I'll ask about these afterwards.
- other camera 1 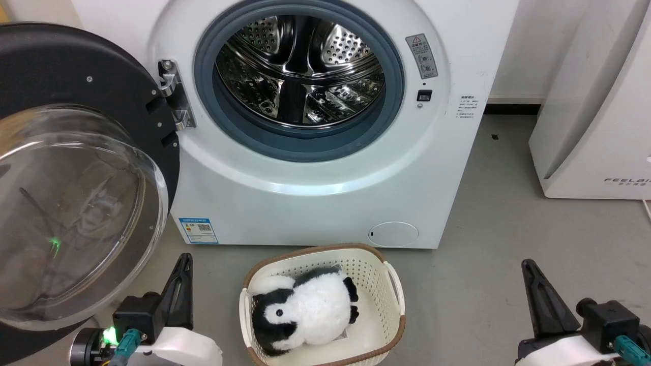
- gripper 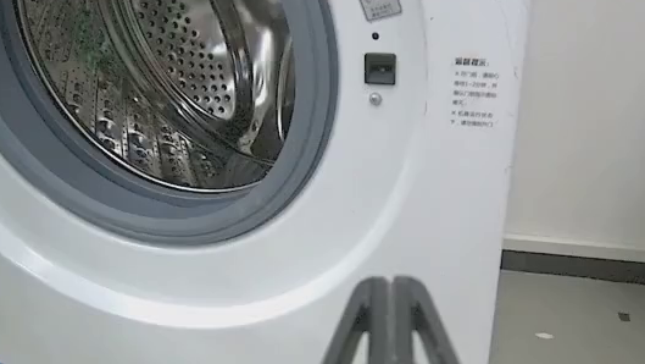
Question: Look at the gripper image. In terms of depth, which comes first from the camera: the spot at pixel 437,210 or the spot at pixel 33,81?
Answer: spot at pixel 437,210

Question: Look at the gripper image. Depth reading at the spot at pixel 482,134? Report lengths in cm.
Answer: 41.2

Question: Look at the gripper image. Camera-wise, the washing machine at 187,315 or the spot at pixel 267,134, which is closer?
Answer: washing machine at 187,315

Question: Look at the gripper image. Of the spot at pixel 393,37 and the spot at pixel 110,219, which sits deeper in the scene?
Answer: spot at pixel 110,219

